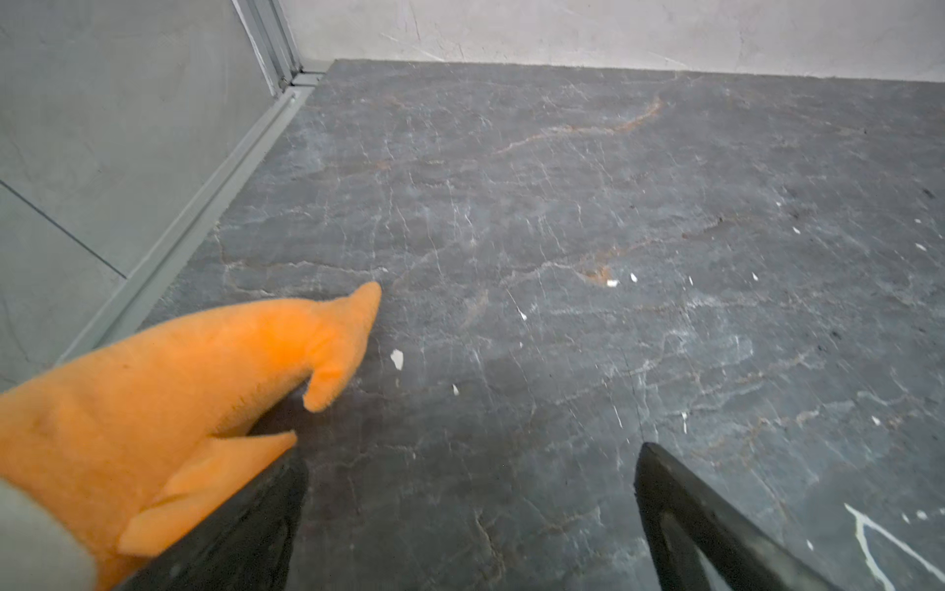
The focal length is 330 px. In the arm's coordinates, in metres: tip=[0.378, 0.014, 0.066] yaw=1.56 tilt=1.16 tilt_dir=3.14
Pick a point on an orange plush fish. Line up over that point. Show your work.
Orange plush fish: pixel (178, 384)
Spot straight below the gripper: (473, 499)
Gap right in the picture ≈ -0.101 m
Gap up in the picture ≈ 0.026 m
Picture right, in the arm's axes = (cos(yaw), sin(yaw)) = (cos(1.56), sin(1.56)) = (0.011, 1.000)
Picture up, in the arm's axes = (-sin(yaw), cos(yaw)) = (-1.000, 0.011)
Move = gap right × picture right + gap up × picture up = -0.101 × (0.011, 1.000) + 0.026 × (-1.000, 0.011) = (-0.027, -0.101) m
New position = tip + move = (0.378, 0.014) + (-0.027, -0.101) = (0.351, -0.087) m
Length of the move = √((-0.027)² + (-0.101)²) = 0.105 m
Lined up before the move (within 0.02 m)? 0.105 ≥ 0.02, so no
